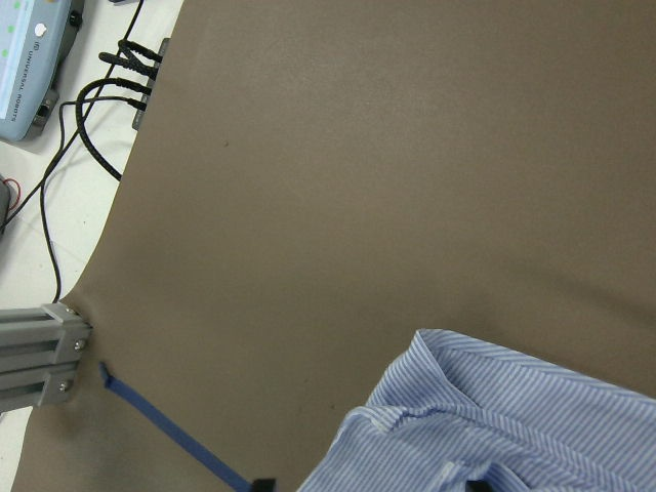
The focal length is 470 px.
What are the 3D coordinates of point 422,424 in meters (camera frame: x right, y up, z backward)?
(0.047, -0.091, -0.238)

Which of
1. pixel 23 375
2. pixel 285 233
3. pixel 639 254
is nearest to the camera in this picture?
pixel 639 254

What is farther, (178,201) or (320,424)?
(178,201)

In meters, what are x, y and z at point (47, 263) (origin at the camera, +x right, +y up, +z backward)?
(-0.320, -0.022, -0.537)

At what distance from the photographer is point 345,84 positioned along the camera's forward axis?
0.28 meters

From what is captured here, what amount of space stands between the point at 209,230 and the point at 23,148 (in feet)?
1.32

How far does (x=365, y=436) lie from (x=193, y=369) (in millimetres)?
124

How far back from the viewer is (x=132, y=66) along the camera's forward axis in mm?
409

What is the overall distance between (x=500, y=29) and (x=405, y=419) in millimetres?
205

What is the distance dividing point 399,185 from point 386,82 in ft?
0.19

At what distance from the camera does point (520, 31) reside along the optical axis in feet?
0.78

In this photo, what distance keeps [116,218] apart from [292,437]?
201 mm

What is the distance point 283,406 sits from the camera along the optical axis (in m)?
0.28

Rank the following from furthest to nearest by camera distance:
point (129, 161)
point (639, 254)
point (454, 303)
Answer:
point (129, 161)
point (454, 303)
point (639, 254)

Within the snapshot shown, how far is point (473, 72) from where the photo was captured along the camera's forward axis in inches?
9.66

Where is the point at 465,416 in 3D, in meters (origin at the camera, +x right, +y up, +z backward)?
(0.066, -0.084, -0.231)

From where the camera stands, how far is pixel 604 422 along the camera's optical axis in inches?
8.11

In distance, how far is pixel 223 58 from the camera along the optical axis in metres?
0.32

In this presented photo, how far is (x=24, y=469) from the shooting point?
0.37 meters

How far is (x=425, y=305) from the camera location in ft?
0.81

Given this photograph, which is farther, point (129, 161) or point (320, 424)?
point (129, 161)

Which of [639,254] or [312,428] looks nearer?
[639,254]

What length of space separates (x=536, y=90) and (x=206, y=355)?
0.798 ft
